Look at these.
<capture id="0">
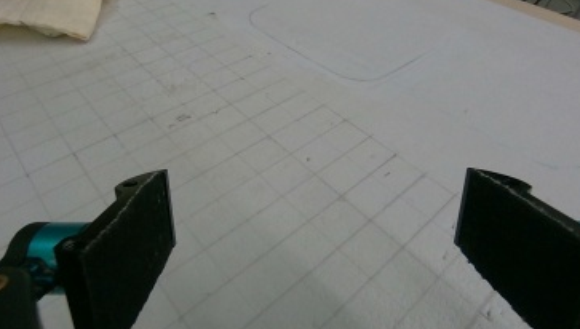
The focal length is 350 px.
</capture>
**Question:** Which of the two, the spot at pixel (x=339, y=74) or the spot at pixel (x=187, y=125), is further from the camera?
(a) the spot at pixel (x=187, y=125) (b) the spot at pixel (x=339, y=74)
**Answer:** b

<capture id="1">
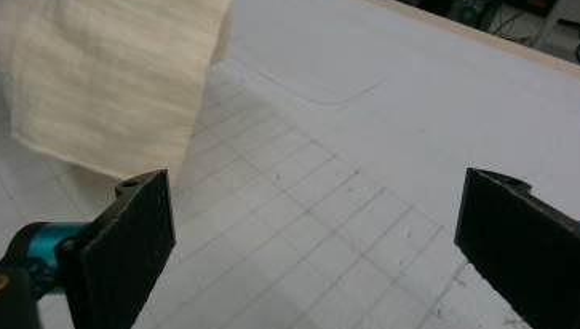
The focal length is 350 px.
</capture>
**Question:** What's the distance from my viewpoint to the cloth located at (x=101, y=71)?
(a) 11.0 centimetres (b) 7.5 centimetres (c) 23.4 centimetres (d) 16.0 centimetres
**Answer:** d

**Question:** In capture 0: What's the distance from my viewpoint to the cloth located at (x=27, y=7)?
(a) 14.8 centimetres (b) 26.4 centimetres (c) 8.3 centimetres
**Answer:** b

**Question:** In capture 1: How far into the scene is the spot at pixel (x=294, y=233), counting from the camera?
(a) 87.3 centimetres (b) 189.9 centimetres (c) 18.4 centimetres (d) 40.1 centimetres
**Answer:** c

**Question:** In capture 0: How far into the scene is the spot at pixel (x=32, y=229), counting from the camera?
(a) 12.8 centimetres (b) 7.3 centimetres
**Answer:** b

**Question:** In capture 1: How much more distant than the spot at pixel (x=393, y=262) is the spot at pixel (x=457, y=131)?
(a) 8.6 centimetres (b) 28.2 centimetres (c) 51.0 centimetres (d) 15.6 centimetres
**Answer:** a

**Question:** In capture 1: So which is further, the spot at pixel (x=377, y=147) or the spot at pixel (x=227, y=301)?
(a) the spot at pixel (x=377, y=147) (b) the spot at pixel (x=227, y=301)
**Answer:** a

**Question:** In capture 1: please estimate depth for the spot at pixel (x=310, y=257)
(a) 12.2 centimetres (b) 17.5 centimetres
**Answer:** b

